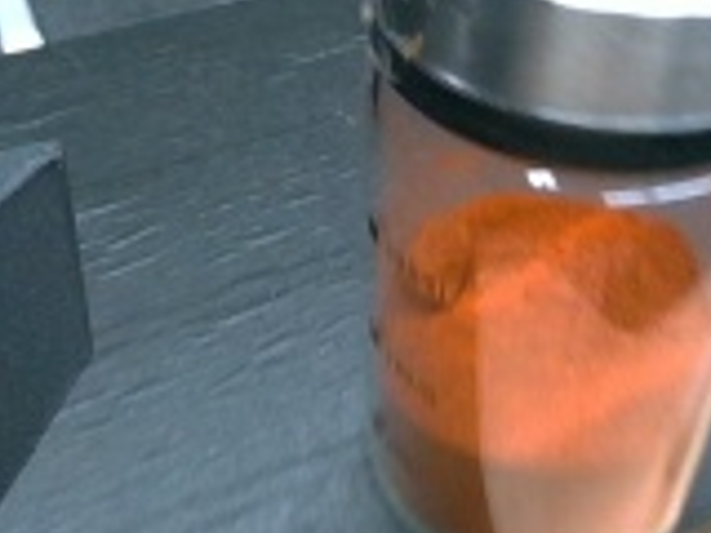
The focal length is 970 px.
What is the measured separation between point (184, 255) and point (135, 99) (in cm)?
13.6

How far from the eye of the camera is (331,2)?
642mm

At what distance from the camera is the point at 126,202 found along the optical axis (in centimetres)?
50.1

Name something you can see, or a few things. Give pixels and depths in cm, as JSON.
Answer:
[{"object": "black shelf", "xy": [166, 313], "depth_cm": 44.7}]

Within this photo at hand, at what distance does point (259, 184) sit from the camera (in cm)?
50.9

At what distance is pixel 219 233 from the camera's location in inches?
19.00

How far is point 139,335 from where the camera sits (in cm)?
43.7

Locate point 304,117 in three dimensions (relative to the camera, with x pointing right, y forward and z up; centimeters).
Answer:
(-2.8, 55.1, 8.6)

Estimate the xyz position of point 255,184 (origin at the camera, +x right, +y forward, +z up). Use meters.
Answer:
(-0.051, 0.509, 0.044)

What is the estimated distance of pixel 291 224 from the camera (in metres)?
0.487

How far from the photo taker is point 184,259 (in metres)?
0.470

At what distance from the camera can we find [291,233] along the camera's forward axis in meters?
0.482
